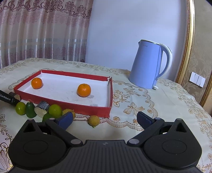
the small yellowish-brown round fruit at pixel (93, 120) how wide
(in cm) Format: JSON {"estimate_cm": 2.5}
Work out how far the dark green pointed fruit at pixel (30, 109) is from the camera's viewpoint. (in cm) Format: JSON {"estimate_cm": 17.8}
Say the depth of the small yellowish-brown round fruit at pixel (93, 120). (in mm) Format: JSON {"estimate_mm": 202}
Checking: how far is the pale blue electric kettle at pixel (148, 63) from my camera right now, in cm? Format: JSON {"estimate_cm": 41.4}
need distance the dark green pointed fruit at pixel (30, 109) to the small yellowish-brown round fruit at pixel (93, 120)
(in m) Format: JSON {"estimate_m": 0.151}
